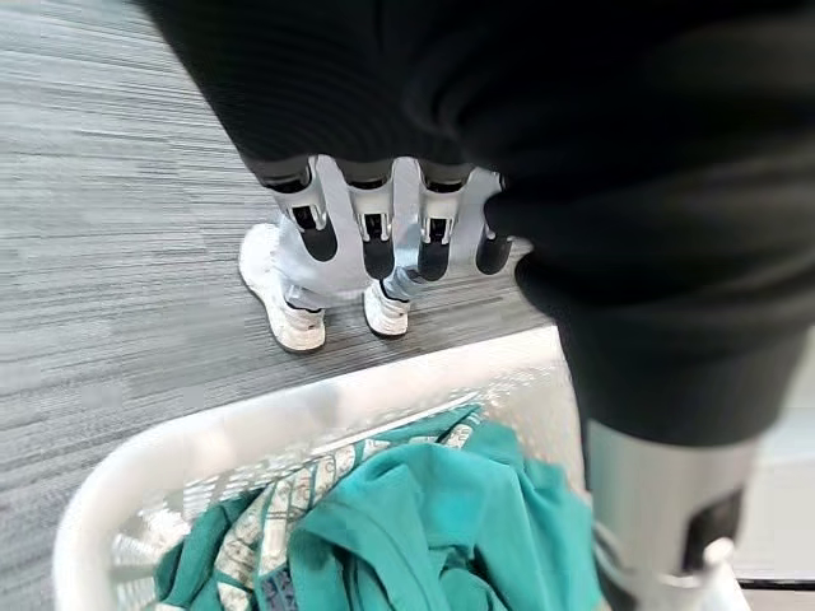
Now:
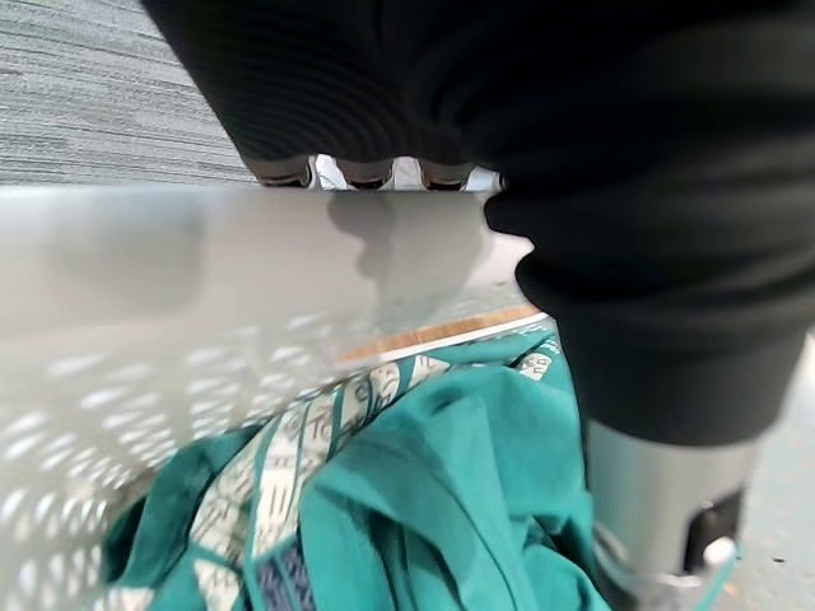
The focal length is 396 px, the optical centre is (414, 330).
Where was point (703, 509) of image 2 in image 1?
on the gripper
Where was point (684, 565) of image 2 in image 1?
on the gripper
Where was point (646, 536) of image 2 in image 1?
on the gripper
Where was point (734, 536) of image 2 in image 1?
on the gripper
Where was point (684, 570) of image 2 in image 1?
on the gripper
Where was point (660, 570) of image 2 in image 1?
on the gripper
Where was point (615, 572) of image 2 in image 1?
on the gripper
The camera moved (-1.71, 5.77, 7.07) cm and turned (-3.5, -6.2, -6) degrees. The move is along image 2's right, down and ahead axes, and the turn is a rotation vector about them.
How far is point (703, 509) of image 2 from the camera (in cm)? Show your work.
Same point in image 1: it moves with the camera, so can't triangulate
Estimated depth: about 5.9 cm
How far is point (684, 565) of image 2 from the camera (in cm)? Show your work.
Same point in image 1: it moves with the camera, so can't triangulate
Estimated depth: about 6.6 cm
